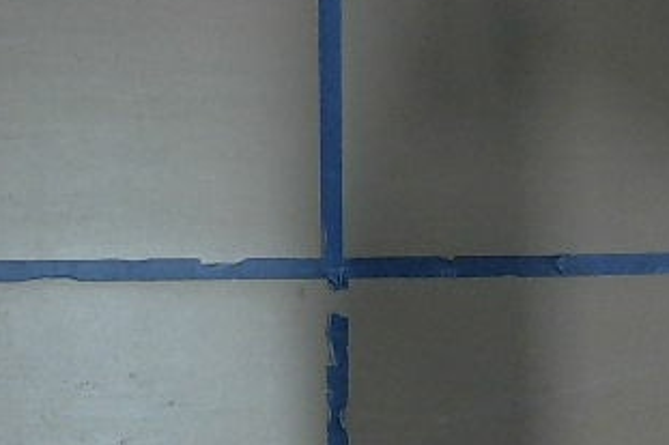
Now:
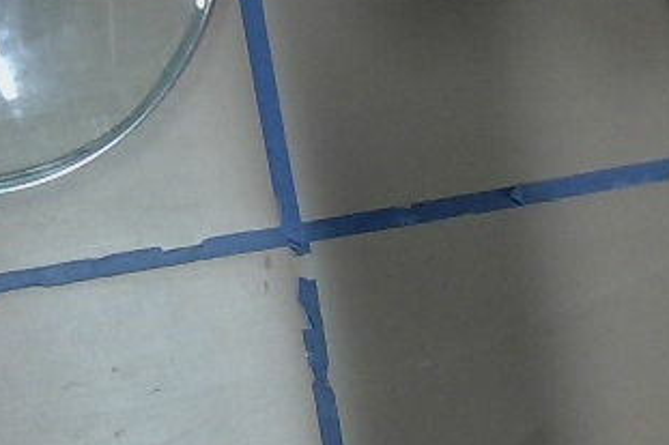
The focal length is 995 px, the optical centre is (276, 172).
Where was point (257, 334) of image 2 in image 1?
[280, 362]
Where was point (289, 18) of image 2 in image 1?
[365, 54]
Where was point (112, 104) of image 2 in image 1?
[178, 110]
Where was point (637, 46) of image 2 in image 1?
out of view
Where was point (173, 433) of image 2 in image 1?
out of view
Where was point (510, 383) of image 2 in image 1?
out of view
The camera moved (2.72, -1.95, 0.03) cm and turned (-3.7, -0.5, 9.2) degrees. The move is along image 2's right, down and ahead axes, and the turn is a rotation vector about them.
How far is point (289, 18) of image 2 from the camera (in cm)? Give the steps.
Same point in image 1: (365, 54)
Lens distortion: small
Corrected for the turn = (365, 54) rotated by (3.7, 0.5, -9.2) degrees = (349, -25)
Parallax in x = 349 - 289 = 60 px
Pixels from centre = 349 - 276 = 73 px
Depth = (focal length * move right - pixels from centre * move ahead) / parallax = (995 * 2.72 - 73 * 0.03) / 60 = (2706.4 - 2.19) / 60 = 2704.21 / 60 = 45.1 cm
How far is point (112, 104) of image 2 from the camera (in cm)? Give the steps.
Same point in image 1: (178, 110)
Lens distortion: small
Corrected for the turn = (178, 110) rotated by (3.7, 0.5, -9.2) degrees = (172, 61)
Parallax in x = 172 - 112 = 60 px
Pixels from centre = 172 - 276 = -104 px
Depth = (focal length * move right - pixels from centre * move ahead) / parallax = (995 * 2.72 - (-104) * 0.03) / 60 = (2706.4 - (-3.12)) / 60 = 2709.52 / 60 = 45.2 cm
